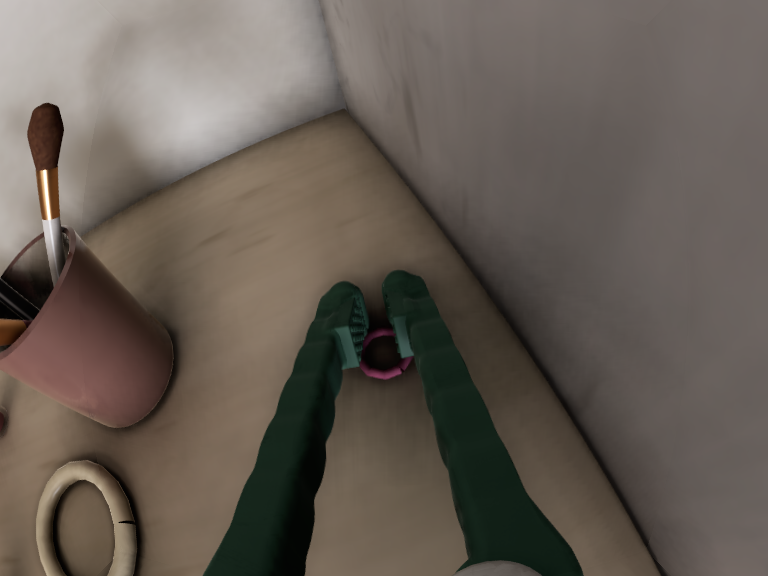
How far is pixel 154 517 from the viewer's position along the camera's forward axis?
13.7 cm

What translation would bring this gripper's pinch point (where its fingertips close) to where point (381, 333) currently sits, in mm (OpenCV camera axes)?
(3, 13, 0)

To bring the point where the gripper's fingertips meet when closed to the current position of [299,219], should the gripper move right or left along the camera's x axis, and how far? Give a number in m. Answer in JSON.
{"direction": "left", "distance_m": 0.048}

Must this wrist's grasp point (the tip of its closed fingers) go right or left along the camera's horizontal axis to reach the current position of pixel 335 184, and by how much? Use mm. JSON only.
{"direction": "left", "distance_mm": 28}

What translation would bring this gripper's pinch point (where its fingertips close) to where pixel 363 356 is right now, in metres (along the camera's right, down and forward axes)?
(-0.005, 0.023, -0.006)

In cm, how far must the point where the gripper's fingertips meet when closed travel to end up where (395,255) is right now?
3.9

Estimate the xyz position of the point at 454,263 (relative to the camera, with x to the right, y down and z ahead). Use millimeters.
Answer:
(36, -12, 194)

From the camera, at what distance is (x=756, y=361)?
0.049 m

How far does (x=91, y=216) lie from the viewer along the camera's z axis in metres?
0.273

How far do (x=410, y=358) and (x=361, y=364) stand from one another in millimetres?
21

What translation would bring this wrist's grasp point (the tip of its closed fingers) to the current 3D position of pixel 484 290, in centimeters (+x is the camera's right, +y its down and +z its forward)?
(5.2, -0.6, 0.9)

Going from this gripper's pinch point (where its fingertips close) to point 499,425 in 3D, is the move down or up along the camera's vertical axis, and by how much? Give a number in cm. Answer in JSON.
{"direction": "down", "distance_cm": 4.8}

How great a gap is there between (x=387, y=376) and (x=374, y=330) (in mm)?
23

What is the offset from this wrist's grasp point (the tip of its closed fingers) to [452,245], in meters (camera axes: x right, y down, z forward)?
(0.040, -0.029, 0.028)

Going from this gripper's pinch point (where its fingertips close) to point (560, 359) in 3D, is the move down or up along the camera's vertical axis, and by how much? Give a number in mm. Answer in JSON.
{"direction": "down", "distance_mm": 20}

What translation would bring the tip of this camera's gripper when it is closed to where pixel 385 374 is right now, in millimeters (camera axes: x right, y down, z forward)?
(5, 29, -13)

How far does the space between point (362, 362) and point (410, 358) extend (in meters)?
0.021

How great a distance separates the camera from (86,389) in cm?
13.0

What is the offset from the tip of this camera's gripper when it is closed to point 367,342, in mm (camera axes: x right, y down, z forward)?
(-3, 17, -1)

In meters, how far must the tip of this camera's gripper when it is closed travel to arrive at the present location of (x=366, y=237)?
0.054
